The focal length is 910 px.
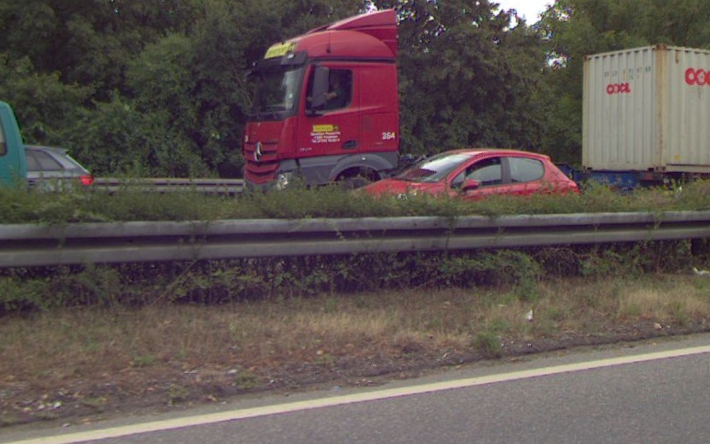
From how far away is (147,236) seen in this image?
274 inches

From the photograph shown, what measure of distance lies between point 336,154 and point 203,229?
8804 millimetres

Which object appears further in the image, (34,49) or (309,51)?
(34,49)

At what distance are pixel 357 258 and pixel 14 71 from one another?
61.1ft

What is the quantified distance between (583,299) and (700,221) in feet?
9.05

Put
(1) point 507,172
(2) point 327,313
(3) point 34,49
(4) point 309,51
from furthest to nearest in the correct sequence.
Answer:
(3) point 34,49 > (4) point 309,51 > (1) point 507,172 > (2) point 327,313

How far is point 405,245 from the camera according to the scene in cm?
806

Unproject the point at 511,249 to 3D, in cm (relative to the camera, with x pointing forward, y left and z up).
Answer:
(872, -148, -24)

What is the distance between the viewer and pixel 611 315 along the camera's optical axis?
7.14 metres

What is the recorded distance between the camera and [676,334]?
697cm

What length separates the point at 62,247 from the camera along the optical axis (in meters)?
6.65

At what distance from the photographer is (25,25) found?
25793mm

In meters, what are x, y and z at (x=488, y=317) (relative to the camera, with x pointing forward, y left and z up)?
(6.81, -0.98, -0.66)

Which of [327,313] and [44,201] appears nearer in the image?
[44,201]

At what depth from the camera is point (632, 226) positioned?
31.7ft

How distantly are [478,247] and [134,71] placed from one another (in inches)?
734

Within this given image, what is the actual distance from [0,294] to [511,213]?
4573 mm

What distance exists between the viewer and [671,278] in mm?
9292

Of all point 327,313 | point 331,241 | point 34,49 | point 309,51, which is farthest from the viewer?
point 34,49

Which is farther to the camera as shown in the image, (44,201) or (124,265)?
(124,265)

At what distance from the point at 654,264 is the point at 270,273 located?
4437mm

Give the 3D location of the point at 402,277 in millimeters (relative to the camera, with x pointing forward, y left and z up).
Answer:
(8324, -418, -474)

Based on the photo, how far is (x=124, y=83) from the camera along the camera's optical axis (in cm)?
2663
